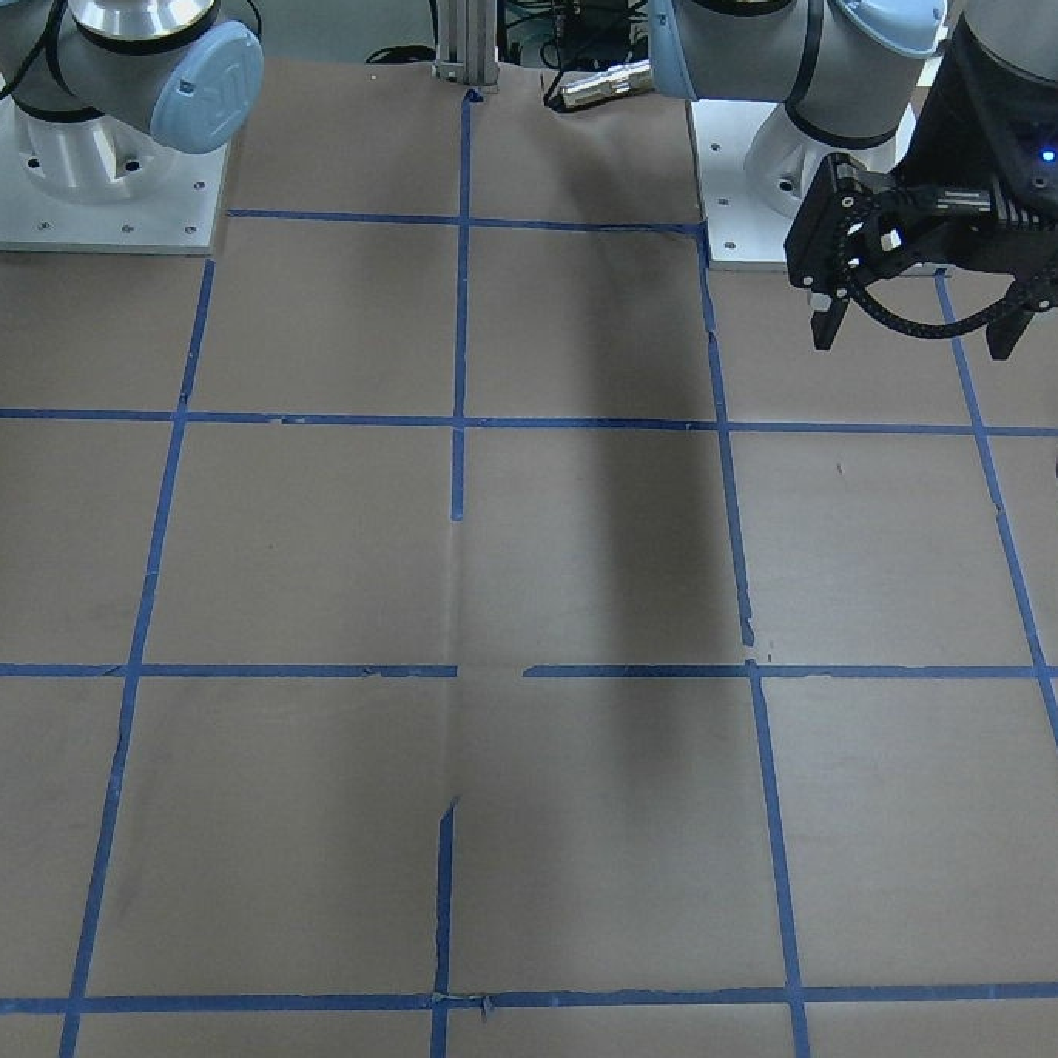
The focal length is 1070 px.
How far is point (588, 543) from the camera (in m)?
0.911
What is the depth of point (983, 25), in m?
0.404
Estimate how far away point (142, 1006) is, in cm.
72.1
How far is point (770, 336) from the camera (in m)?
1.036
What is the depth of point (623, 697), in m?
0.845
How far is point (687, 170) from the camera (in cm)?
114.3
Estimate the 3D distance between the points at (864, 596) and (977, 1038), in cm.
33.5
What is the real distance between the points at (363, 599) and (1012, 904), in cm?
54.0
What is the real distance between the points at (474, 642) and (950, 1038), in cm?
44.0
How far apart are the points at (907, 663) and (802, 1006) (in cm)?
27.9
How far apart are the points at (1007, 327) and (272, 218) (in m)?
0.770
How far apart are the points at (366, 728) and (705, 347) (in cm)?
48.1
